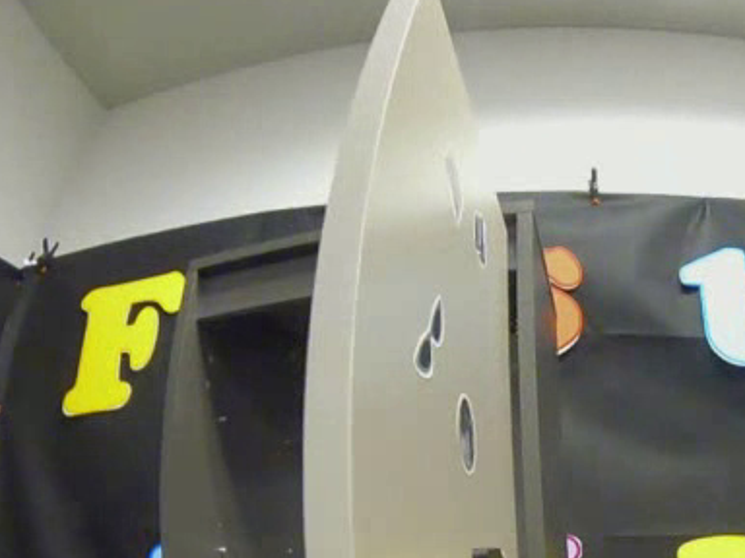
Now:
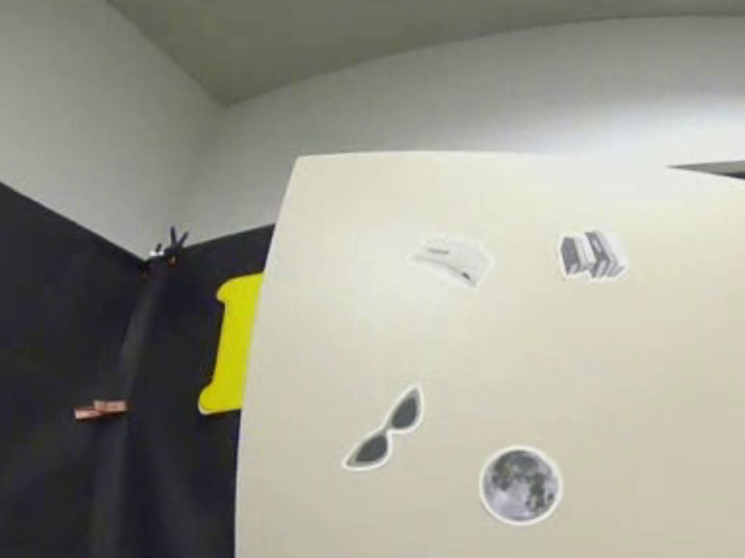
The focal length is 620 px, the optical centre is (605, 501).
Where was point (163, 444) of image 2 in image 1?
[32, 443]
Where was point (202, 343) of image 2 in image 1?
[66, 349]
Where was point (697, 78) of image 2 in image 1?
[537, 91]
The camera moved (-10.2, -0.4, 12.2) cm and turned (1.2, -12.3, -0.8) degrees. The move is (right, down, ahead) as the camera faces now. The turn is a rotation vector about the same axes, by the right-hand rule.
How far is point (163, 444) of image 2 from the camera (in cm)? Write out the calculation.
In image 1: (32, 443)
Lens distortion: too large to triangulate
Depth ≈ 82.0 cm
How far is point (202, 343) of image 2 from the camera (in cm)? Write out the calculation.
In image 1: (66, 349)
Lens distortion: too large to triangulate
Depth ≈ 85.4 cm
